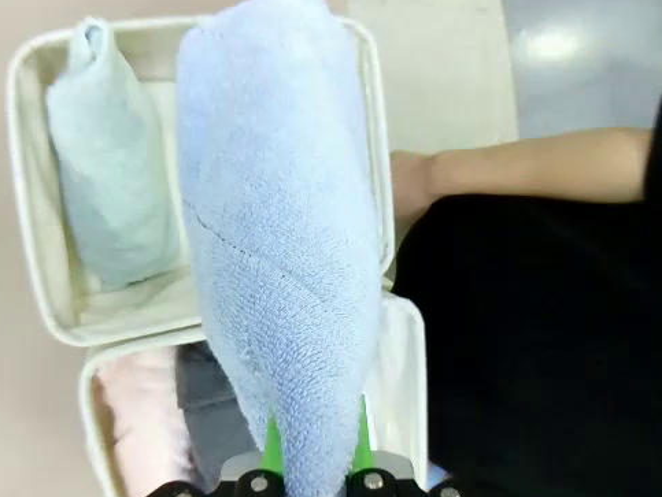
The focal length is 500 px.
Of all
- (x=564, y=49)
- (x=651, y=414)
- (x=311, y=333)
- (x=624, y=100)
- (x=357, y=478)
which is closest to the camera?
(x=357, y=478)

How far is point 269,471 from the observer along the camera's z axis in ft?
0.348

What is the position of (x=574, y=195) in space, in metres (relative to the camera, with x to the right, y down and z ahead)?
(0.229, -0.053, 0.428)

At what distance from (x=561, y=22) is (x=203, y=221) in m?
2.109

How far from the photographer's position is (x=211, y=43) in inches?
7.66

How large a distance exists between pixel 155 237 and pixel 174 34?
0.166 m

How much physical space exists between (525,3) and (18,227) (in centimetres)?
189.8

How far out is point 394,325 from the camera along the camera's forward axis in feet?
1.427

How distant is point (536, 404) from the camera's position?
37.5 centimetres

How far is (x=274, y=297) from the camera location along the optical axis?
132 mm

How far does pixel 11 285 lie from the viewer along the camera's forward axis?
0.398 meters

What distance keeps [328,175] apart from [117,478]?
0.352m

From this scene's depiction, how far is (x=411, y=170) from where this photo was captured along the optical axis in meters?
0.588

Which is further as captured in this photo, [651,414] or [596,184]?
[596,184]

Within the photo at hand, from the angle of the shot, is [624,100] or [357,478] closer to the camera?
[357,478]

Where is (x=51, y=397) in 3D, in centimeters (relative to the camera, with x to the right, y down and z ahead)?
(-27.7, 14.4, 42.2)

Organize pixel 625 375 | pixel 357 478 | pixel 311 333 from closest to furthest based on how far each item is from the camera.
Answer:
1. pixel 357 478
2. pixel 311 333
3. pixel 625 375

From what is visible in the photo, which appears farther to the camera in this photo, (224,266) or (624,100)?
(624,100)

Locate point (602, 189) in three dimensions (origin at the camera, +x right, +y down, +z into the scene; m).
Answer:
(0.245, -0.056, 0.403)

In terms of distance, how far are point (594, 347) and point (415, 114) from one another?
4.206ft

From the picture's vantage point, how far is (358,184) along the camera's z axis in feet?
0.498

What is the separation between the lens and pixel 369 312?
136 millimetres

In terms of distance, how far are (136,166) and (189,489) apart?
273 mm
